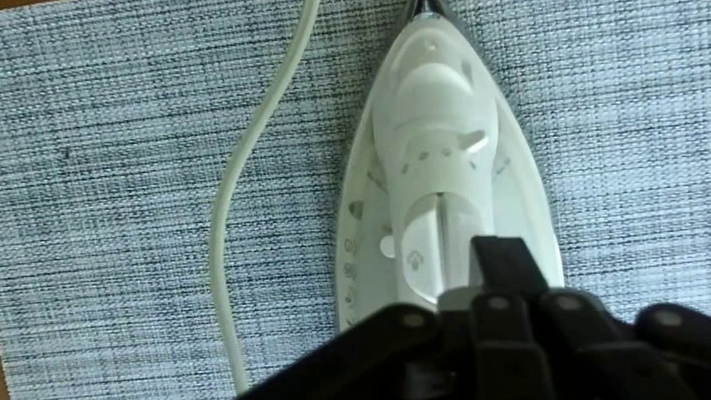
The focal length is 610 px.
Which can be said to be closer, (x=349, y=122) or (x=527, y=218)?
(x=527, y=218)

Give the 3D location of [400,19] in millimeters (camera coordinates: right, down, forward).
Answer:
(21, -84, 282)

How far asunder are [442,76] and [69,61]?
7.84 inches

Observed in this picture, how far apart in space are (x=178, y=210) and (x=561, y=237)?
0.20m

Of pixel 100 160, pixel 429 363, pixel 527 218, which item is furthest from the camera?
pixel 100 160

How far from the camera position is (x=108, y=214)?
0.34m

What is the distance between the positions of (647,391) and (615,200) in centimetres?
21.5

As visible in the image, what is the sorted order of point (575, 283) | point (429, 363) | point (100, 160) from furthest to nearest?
point (100, 160)
point (575, 283)
point (429, 363)

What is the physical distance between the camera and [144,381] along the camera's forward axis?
1.156ft

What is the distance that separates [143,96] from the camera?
1.050 ft

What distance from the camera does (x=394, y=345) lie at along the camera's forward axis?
0.11m

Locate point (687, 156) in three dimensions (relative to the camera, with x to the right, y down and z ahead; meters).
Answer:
(0.156, -0.020, 0.278)

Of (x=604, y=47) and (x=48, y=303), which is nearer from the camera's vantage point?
(x=604, y=47)

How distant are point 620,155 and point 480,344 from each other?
0.21 metres

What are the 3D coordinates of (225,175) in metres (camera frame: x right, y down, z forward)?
(-0.063, -0.012, 0.303)

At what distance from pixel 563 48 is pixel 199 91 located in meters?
0.18

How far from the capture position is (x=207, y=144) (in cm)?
32.0

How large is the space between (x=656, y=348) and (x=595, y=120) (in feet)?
0.63

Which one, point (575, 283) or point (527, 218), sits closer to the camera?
point (527, 218)

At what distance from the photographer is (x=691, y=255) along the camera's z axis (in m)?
0.29

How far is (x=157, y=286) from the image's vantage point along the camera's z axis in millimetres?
340

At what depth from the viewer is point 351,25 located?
295 millimetres

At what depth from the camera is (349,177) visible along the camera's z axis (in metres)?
0.28
